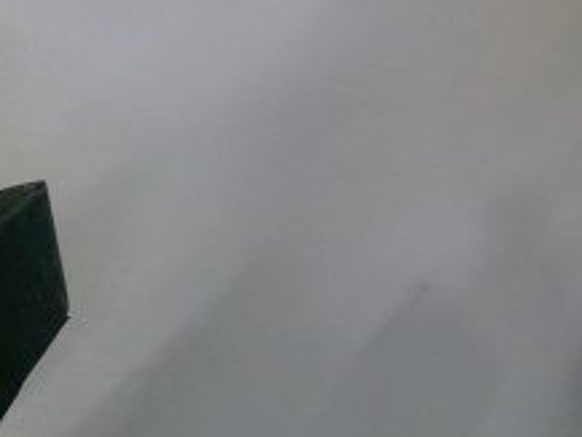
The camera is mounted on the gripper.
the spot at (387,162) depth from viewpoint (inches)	6
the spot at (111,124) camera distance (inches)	6
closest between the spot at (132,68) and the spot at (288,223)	spot at (288,223)
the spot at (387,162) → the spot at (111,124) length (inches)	3
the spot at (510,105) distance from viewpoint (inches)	6
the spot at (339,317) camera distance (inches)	5
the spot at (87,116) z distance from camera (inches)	6
